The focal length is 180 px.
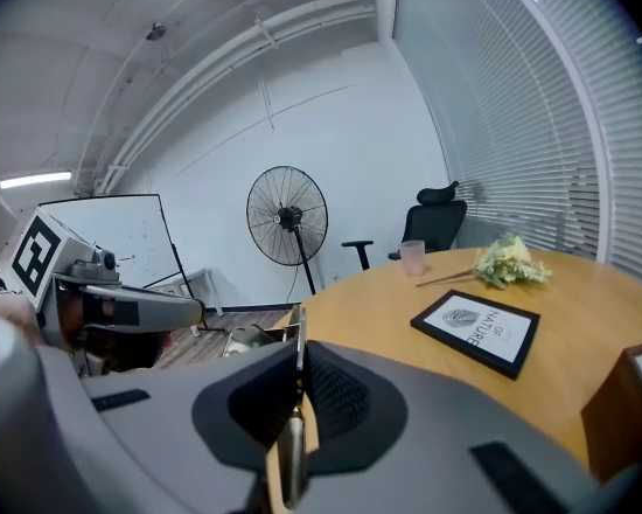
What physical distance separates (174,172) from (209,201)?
95.6 centimetres

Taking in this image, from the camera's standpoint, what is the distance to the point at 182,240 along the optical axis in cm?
226.6

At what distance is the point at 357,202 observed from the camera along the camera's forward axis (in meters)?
1.587

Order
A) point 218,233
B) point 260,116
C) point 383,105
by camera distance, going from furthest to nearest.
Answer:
point 218,233 → point 260,116 → point 383,105

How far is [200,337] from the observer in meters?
1.805

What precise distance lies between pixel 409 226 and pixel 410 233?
0.068m

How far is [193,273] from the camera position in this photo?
1986 millimetres

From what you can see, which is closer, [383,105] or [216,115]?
[383,105]

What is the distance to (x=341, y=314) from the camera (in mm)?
428

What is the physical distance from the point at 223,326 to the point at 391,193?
2.430m

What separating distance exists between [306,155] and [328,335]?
1.706 metres

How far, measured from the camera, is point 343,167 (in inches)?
60.39

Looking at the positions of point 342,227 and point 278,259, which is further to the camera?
point 342,227

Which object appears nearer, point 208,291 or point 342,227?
point 342,227

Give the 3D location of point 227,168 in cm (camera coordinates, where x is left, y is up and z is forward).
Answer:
(112.4, 107.9, 182.4)

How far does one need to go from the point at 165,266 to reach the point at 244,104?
2.015 metres

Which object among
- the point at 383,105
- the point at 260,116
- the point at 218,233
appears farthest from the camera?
the point at 218,233

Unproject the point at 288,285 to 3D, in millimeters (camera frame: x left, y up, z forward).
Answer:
(372, -336, 2013)

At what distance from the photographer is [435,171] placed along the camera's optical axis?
1.246 meters

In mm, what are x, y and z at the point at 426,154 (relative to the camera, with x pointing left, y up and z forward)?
(-887, 836, 1236)

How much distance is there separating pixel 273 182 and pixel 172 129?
243.6cm

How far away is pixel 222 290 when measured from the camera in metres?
2.285

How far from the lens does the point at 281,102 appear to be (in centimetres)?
149.3
